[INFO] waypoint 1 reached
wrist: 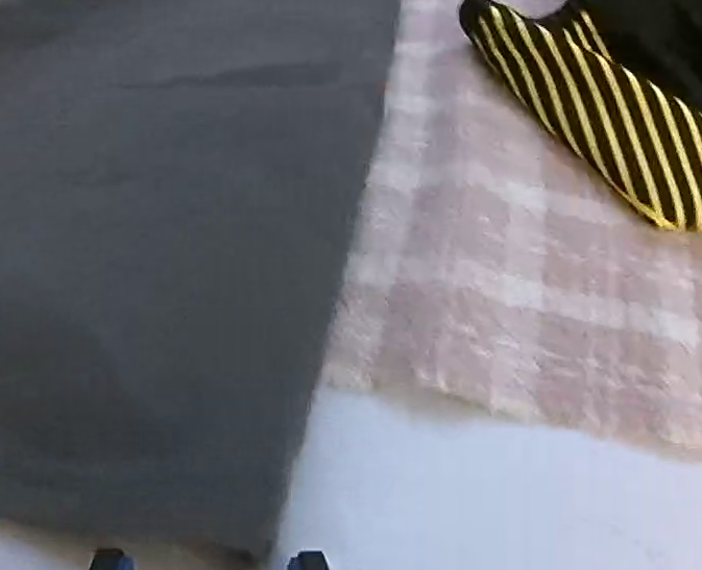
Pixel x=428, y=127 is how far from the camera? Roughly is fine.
8 in
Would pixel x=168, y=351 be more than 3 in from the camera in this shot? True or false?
True
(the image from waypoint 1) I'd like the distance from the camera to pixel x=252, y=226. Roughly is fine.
7 in
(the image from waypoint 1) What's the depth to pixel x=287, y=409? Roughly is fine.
6 in
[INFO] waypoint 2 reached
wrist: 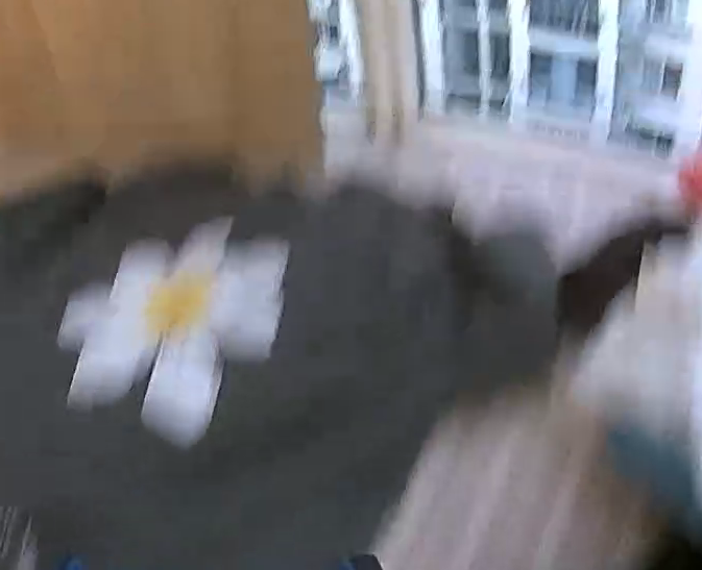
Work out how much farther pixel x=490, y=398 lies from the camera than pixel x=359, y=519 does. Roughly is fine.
3 in
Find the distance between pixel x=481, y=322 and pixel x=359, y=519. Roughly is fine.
7 in
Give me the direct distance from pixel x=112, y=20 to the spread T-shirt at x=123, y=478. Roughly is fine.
22 in
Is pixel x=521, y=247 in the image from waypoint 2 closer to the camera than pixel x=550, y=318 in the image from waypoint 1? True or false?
False
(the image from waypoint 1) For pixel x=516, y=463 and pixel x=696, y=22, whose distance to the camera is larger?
Pixel x=696, y=22
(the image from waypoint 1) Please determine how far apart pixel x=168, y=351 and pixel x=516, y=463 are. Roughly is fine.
3 in
